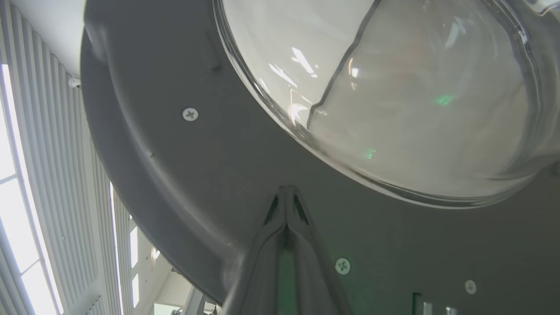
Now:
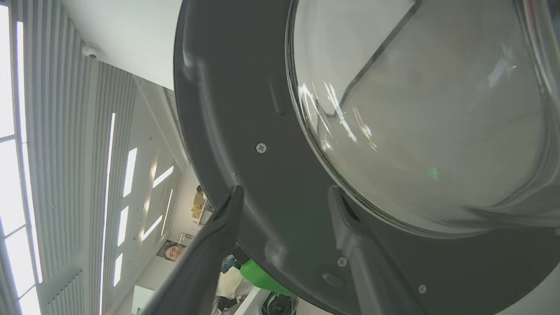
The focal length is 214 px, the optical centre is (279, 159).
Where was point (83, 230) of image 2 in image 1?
[96, 257]
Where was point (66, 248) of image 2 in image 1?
[81, 276]
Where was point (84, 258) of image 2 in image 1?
[101, 283]
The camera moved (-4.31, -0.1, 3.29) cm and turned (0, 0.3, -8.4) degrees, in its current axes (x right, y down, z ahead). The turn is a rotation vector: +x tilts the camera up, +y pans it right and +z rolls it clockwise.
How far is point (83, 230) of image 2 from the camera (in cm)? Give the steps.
In image 1: (96, 257)
Lens distortion: too large to triangulate
Depth by eye ≈ 209.9 cm
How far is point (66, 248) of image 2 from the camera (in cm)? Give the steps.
In image 1: (81, 276)
Lens distortion: too large to triangulate
Depth by eye ≈ 196.0 cm
